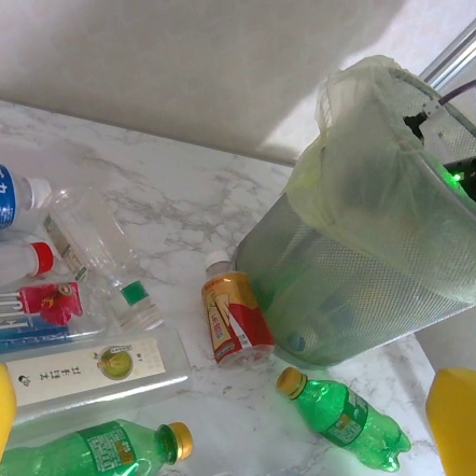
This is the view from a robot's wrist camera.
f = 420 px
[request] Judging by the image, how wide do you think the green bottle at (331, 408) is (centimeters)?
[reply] Around 6 cm.
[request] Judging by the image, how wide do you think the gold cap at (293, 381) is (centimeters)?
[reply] Around 3 cm.
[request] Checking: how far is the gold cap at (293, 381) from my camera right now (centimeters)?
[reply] Around 46 cm.
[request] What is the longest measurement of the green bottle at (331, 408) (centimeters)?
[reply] Around 15 cm.
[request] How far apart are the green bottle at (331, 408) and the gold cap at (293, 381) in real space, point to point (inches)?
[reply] Around 2 in.
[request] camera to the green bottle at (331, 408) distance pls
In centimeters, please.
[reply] Around 45 cm.
